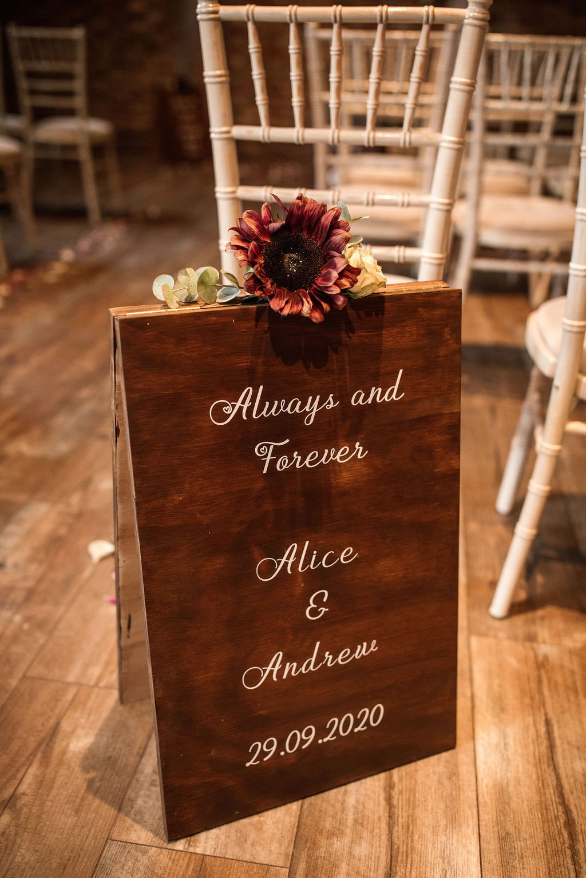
[request] Tell me the distance between the camera and the wooden wedding sign. A rough figure will do. Tell me briefly.
[reply] 1.0 m.
[request] Width across the wooden wedding sign, please. A rough figure will do. Tell me briefly.
[reply] Approximately 0.4 m.
[request] If I'm looking through this camera, how far away is the chair seat cushion at pixel x=520, y=221? A rough figure will do. Tell me briefly.
[reply] I'd say 2.2 m.
